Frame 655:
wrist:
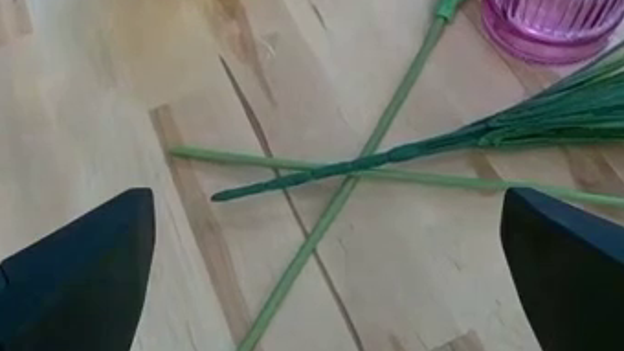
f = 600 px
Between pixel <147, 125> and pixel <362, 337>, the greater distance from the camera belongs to pixel <147, 125>.
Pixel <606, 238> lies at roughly 9 centimeters from the camera.
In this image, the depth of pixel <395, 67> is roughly 29 centimeters.
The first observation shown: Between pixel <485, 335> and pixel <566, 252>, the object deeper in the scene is pixel <485, 335>.
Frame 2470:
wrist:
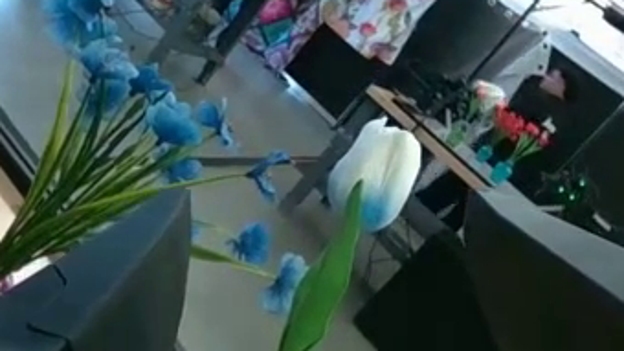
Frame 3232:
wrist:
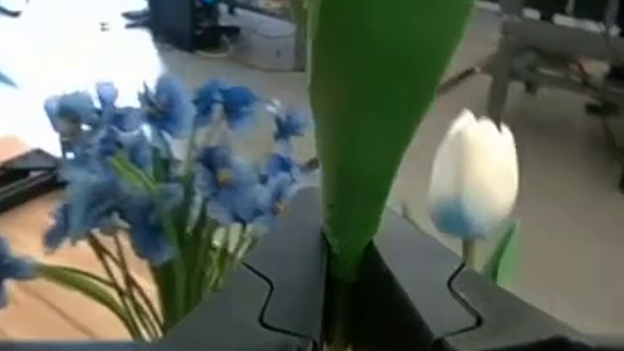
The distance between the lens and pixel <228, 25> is 378 centimeters.
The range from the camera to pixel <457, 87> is 343 centimeters.
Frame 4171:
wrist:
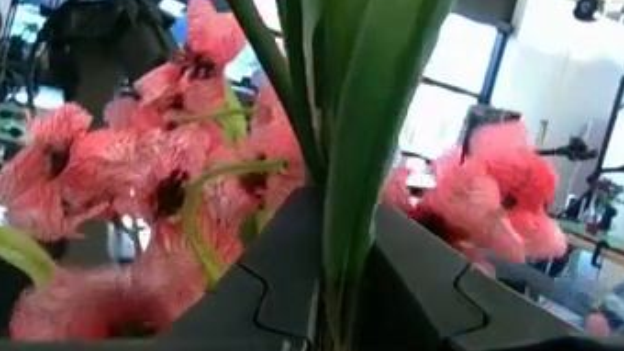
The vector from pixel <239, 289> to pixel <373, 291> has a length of 2 centimeters.
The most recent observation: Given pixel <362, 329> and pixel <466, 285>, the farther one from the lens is pixel <362, 329>.
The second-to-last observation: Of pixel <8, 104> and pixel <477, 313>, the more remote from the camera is pixel <8, 104>.
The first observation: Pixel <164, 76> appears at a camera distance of 30 centimeters.
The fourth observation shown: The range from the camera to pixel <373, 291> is 8 centimeters.
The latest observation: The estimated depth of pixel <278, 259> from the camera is 8 centimeters.
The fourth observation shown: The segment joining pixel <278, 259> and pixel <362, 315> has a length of 2 centimeters.
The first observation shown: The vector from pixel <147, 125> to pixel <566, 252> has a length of 23 centimeters.
